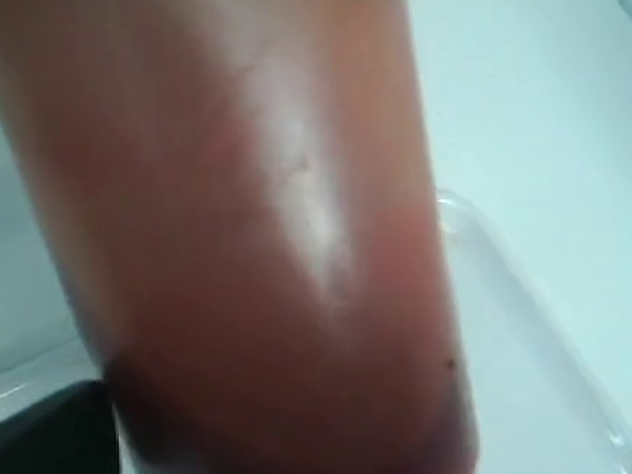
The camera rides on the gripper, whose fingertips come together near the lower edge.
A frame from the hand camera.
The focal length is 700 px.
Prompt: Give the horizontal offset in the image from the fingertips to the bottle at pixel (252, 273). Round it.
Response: That's 2 centimeters left.

